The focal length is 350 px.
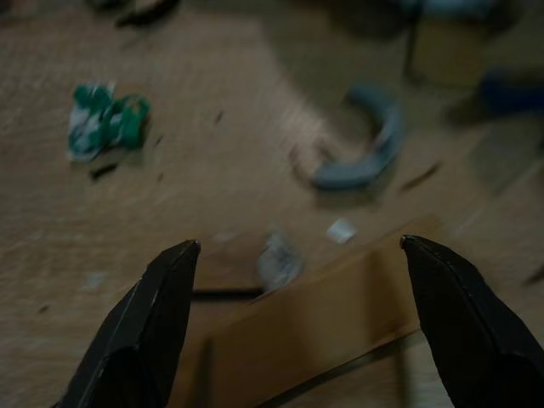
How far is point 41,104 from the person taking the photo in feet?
0.68

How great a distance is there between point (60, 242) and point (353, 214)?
0.455ft

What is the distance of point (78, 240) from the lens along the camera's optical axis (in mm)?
166

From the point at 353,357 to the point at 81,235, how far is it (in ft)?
0.44

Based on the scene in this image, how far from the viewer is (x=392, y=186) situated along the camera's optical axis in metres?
0.15

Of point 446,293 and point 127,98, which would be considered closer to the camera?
point 446,293

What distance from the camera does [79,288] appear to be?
0.510ft

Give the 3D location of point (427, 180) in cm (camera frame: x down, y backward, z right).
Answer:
(-0.8, -15.5, 6.9)

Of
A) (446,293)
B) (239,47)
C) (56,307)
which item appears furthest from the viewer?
(239,47)

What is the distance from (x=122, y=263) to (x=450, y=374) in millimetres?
135

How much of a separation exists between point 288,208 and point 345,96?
0.237 feet

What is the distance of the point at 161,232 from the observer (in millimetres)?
163

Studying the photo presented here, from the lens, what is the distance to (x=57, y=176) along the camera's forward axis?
182 mm

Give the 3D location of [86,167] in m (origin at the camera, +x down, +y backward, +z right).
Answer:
(-0.017, -0.183, -0.099)

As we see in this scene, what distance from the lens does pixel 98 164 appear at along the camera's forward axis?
0.18 m

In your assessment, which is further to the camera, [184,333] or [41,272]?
[41,272]

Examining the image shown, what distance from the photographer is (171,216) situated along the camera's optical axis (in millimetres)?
166
